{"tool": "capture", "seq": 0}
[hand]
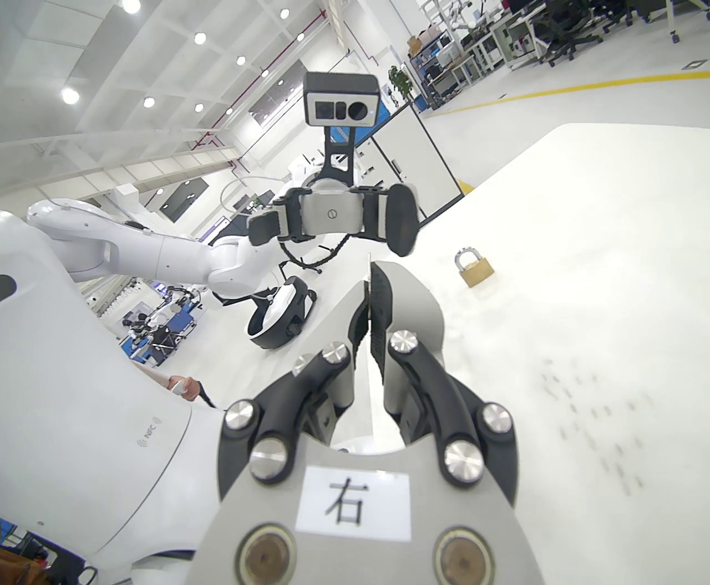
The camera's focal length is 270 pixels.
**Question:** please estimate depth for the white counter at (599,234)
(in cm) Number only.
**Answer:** 32.0

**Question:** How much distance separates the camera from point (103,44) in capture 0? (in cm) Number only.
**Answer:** 259.3

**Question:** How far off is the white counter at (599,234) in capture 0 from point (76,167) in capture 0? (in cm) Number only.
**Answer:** 580.7

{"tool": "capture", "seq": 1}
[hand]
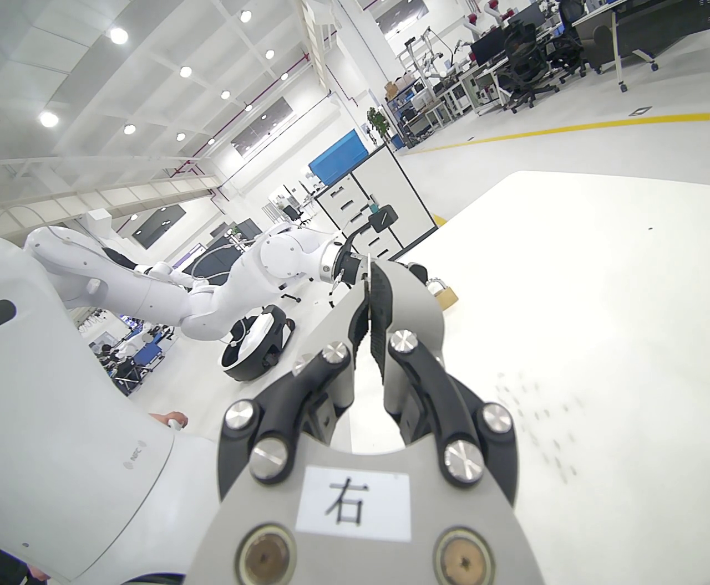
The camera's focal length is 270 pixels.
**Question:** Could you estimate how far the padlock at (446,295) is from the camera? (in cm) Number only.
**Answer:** 45.7

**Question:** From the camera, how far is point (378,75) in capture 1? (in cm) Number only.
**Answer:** 495.9

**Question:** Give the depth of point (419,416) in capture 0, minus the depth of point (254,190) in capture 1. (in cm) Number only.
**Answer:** -590.6

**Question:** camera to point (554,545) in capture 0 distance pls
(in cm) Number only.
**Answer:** 16.5

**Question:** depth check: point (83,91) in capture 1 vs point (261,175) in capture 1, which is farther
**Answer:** point (261,175) in capture 1

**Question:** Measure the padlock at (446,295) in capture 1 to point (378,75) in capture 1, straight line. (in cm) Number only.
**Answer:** 592.2

